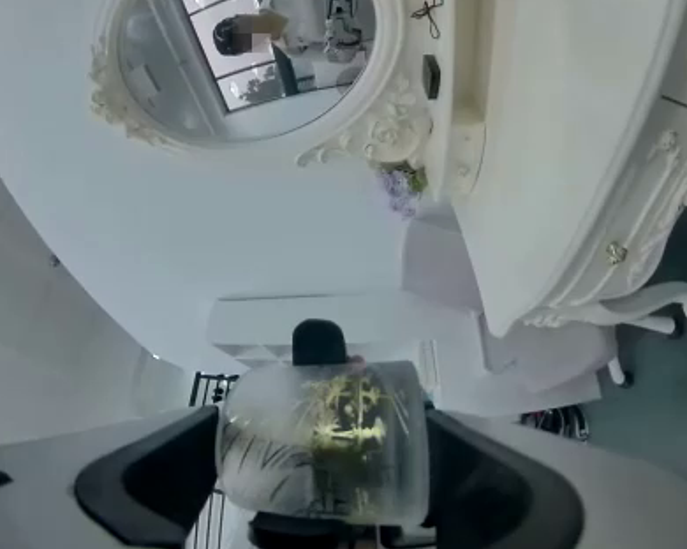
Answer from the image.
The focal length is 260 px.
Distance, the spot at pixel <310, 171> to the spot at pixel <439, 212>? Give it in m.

0.397 metres

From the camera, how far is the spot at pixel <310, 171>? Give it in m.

0.704 metres

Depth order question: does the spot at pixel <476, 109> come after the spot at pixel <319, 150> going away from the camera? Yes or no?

No

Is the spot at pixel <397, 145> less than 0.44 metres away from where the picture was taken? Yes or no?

No

